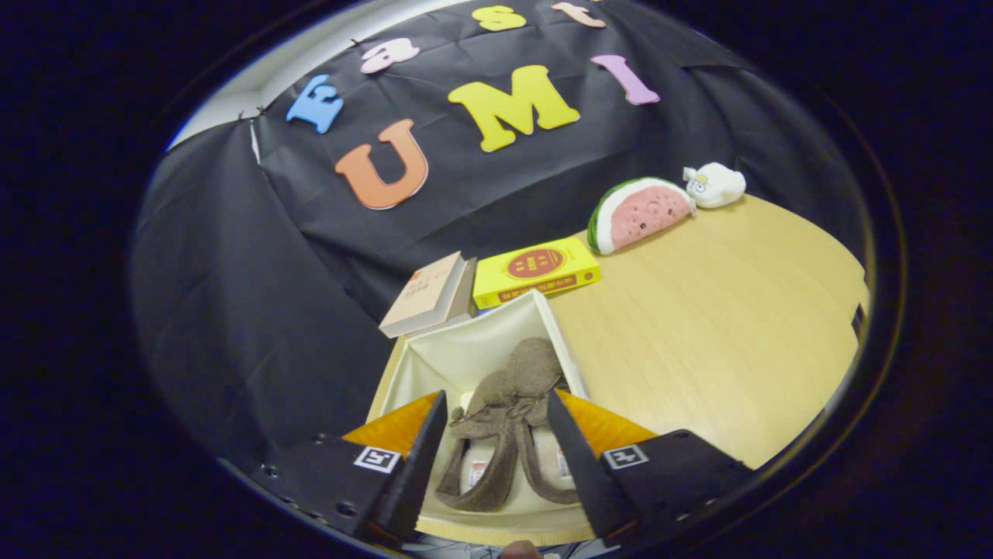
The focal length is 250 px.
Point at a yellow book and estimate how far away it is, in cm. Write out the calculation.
Position in the image: (553, 266)
Endpoints: (474, 285), (593, 257)
Span in pixels = √((593 - 474)² + (285 - 257)²) = 122 px
Actual span ≈ 27.4 cm
Depth = focal length · actual span / span in pixels = 250 · 27.4 / 122 = 56.1 cm
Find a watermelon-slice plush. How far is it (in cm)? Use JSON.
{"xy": [646, 203], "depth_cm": 48.7}
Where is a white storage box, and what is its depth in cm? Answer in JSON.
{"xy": [460, 352], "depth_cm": 31.3}
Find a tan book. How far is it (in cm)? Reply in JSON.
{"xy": [422, 303], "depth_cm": 52.8}
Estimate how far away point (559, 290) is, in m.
0.553
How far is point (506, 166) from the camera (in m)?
0.727
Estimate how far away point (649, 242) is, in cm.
54.2
